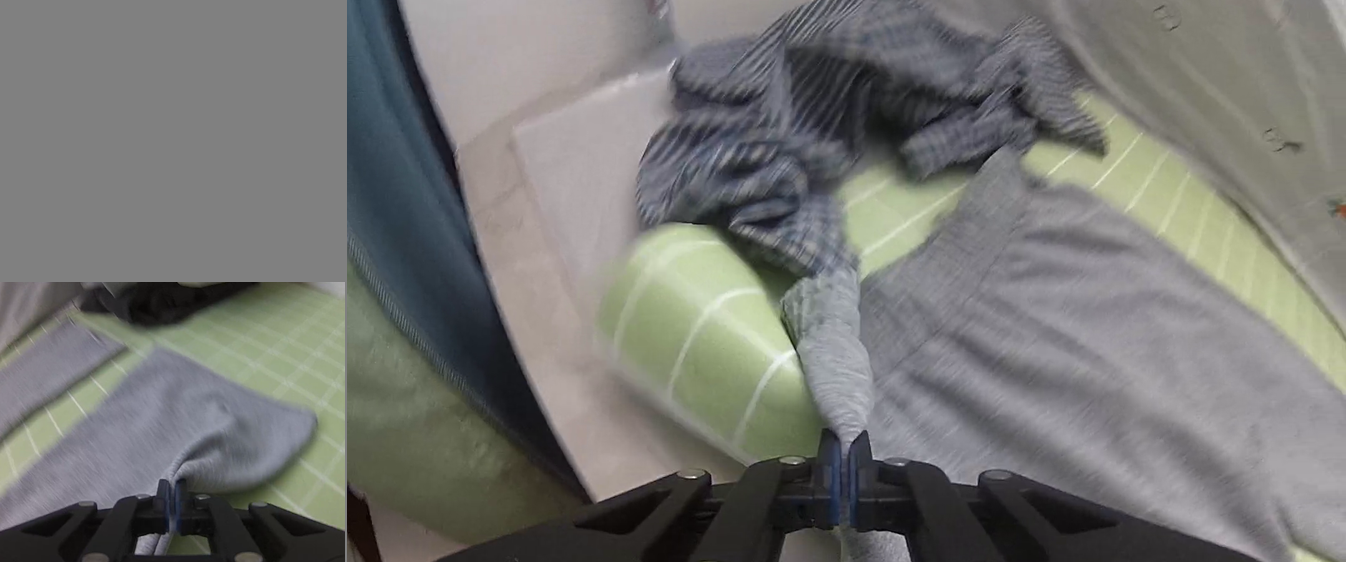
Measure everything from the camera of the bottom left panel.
If you measured from the camera, would the surface at (x=133, y=436) or the surface at (x=243, y=493) be closer? Answer in a sentence.
Pretty sure it's the surface at (x=243, y=493).
At what distance from the camera does the white grid @ (x=327, y=360) appear? Tell me briefly.
Around 287 mm.
How far is the surface at (x=322, y=334) from where the picture was taken? Answer in a sentence.
The depth is 322 mm.
For this image, is the camera closer to the surface at (x=54, y=484) or not, when compared with the surface at (x=200, y=337)? Return a boolean.
true
